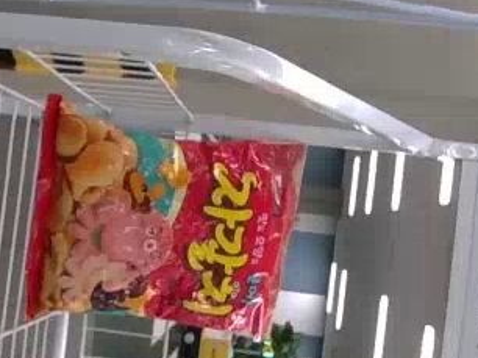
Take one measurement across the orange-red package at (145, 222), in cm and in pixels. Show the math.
Actual span ≈ 21.3 cm
Edge pixels: (34, 205), (286, 245)
Apparent span = √((286 − 34)² + (245 − 205)²) = 255 px
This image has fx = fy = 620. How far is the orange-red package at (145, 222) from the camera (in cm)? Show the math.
Distance = focal length × actual span ÷ apparent span = 620 × 21.3 ÷ 255 = 51.8 cm
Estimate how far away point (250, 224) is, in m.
0.51
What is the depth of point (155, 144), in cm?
47.2
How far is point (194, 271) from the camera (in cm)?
49.2
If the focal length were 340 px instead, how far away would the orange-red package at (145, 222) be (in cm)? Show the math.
Distance = focal length × actual span ÷ apparent span = 340 × 21.3 ÷ 255 = 28.4 cm
